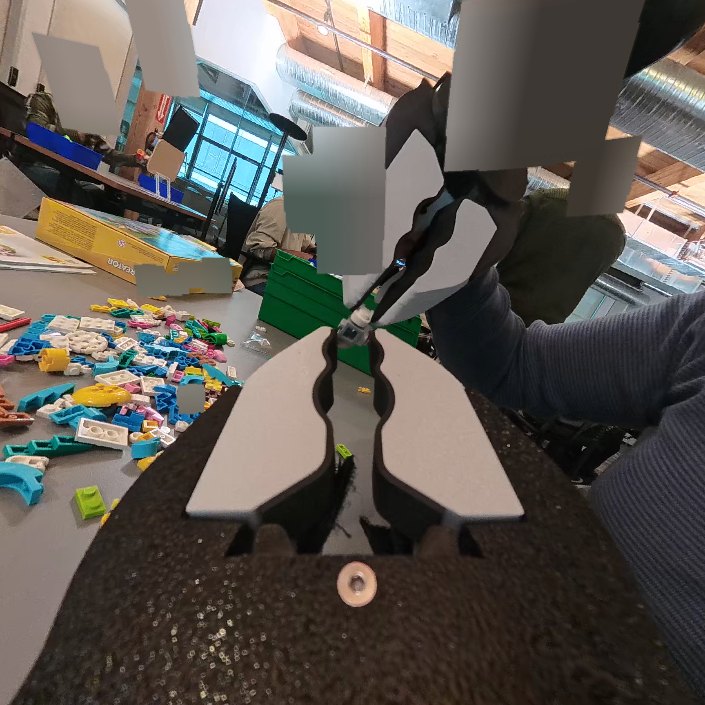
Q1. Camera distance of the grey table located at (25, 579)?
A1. Looks like 11.7 centimetres.

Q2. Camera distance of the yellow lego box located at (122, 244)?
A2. Looks like 46.2 centimetres.

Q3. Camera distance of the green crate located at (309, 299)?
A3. Looks like 57.0 centimetres.

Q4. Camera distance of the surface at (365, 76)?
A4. Looks like 421.0 centimetres.

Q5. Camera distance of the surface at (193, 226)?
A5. Looks like 287.0 centimetres.

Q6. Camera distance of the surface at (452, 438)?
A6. Looks like 7.9 centimetres.

